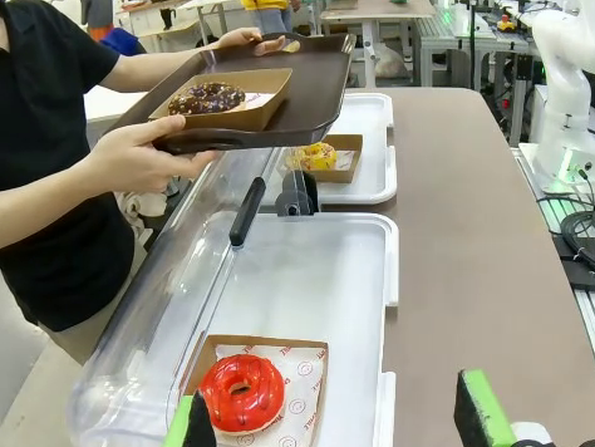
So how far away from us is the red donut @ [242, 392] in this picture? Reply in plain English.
Measured from the camera, the red donut @ [242, 392] is 43.9 centimetres away.
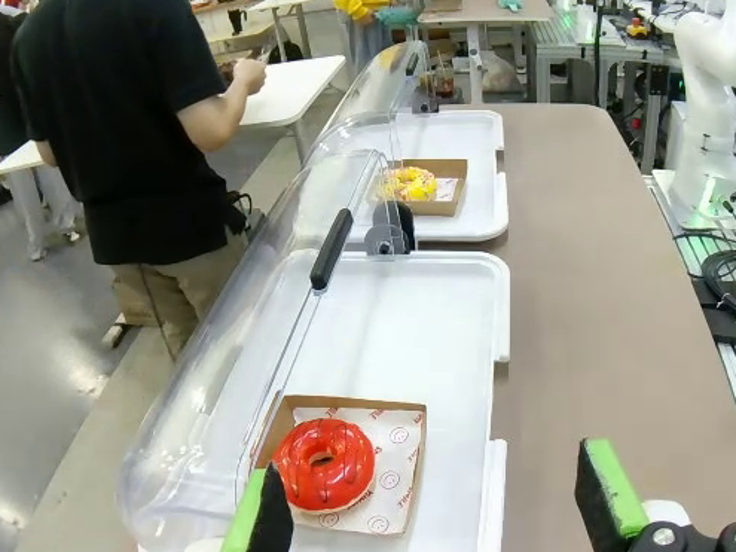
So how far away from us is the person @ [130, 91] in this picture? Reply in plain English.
Measured from the camera, the person @ [130, 91] is 76.3 centimetres away.
